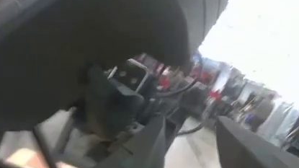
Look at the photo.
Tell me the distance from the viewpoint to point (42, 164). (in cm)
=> 66.6
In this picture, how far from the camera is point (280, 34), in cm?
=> 403.0
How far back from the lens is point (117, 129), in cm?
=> 24.4
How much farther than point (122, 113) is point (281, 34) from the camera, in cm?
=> 377.3
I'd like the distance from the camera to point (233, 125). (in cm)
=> 8.4
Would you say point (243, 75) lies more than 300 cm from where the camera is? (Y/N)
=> Y
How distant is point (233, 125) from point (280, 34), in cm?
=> 466.5
